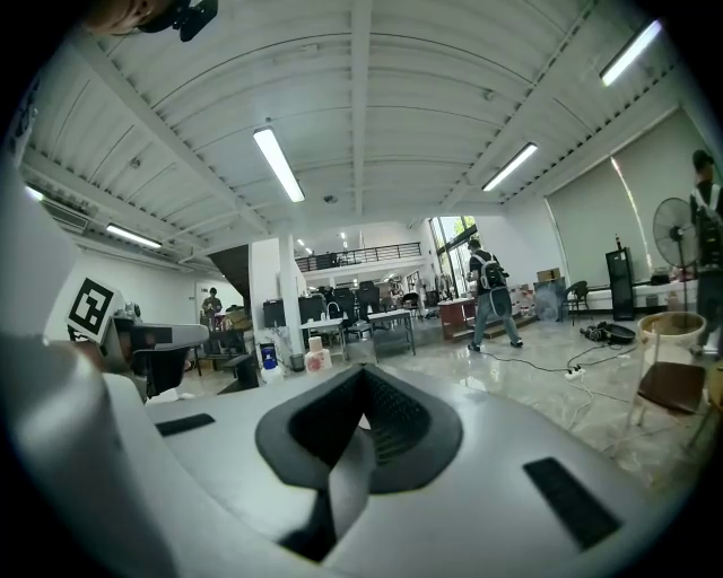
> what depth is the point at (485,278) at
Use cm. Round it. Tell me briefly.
Estimated at 221 centimetres.
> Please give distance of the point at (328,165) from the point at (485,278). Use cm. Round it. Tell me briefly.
My estimate is 280 centimetres.
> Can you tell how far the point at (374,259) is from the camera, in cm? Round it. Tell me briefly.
About 587 centimetres from the camera.
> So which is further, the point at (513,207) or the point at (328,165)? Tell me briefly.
Probably the point at (513,207).
